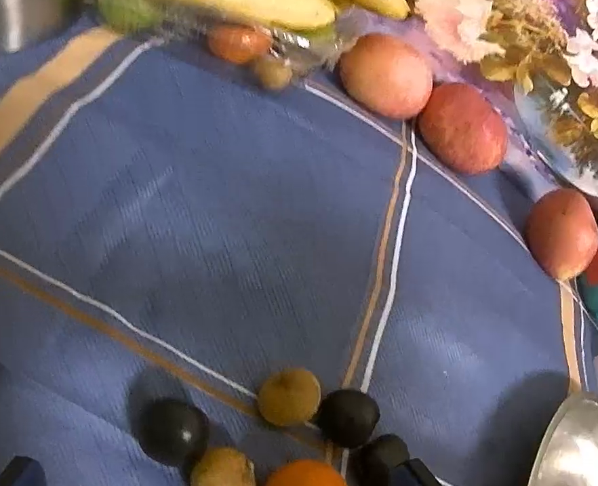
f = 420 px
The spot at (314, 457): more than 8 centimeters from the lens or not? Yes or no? yes
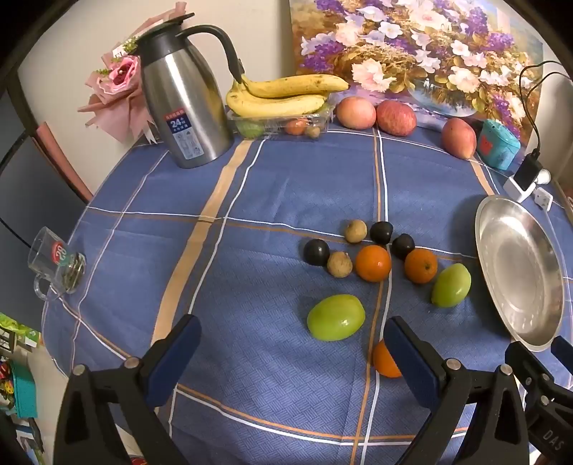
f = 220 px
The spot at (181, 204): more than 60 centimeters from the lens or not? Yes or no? no
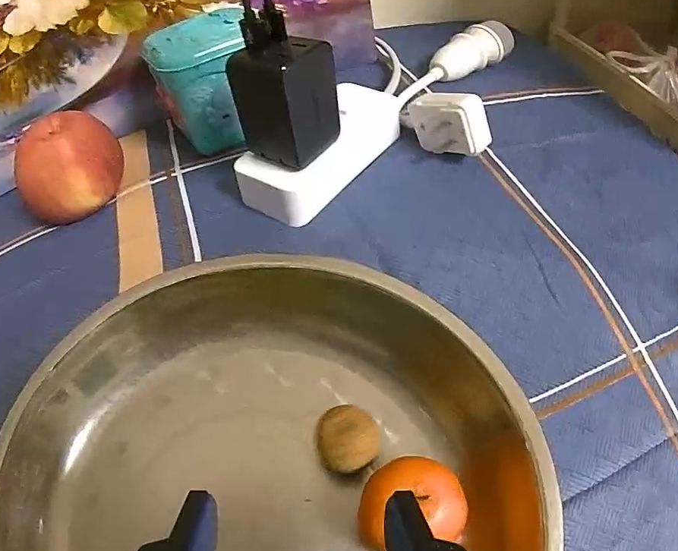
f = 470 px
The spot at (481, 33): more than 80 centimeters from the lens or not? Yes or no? no
